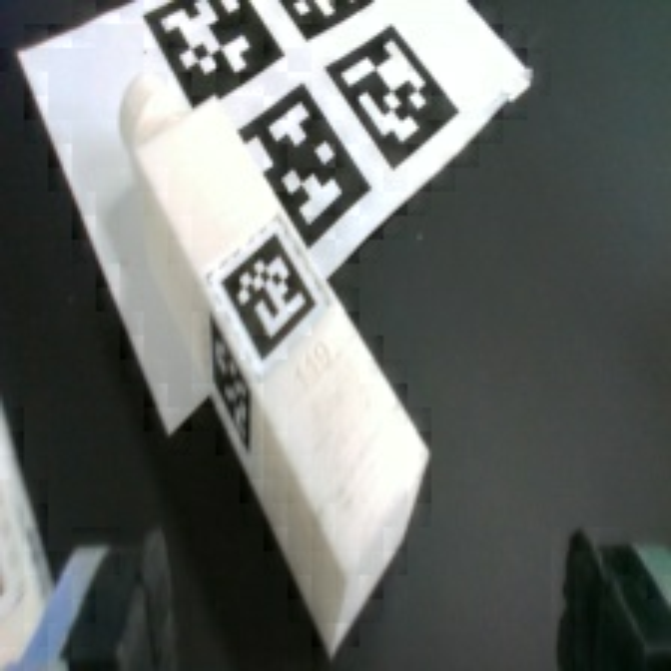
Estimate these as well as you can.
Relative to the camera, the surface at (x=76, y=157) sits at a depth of 18.6cm.
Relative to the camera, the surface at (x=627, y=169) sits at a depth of 23.4cm.
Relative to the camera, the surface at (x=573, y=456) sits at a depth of 16.7cm.
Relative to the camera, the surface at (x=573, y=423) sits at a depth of 17.3cm.
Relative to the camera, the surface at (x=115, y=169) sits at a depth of 18.7cm.
